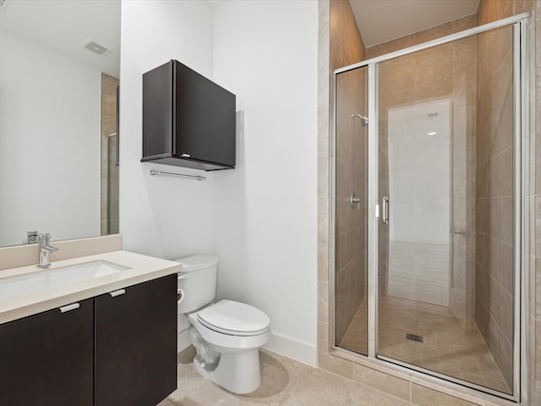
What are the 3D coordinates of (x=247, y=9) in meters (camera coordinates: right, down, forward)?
(-0.19, -1.55, 2.07)

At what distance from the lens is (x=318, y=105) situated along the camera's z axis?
1.77 metres

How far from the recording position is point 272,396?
1.50m

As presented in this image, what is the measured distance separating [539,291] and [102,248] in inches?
88.4

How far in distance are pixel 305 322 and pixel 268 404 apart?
21.3 inches

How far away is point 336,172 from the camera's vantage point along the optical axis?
1.79 metres

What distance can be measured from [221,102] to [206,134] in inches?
12.0

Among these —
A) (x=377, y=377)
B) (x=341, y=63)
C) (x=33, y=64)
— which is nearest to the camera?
(x=33, y=64)

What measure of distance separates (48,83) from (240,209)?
1.38m

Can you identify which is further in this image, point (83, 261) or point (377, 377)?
point (377, 377)

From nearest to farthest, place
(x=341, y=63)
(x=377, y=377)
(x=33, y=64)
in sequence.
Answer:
(x=33, y=64), (x=377, y=377), (x=341, y=63)

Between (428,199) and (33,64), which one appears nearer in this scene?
(33,64)

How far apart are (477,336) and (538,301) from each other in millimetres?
745

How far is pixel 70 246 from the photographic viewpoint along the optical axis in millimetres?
1363

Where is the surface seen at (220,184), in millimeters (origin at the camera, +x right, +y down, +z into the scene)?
(-434, -155, 2208)

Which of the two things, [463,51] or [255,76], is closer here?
[463,51]

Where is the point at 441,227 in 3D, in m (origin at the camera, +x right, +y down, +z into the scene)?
(1.17, 0.17, 1.81)

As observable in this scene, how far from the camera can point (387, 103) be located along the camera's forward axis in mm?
1721

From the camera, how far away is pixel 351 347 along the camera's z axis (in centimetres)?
176

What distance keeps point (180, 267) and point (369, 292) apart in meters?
1.23

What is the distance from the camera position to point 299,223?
1852 millimetres

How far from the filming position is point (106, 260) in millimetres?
1345

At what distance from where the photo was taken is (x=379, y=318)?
5.69 feet
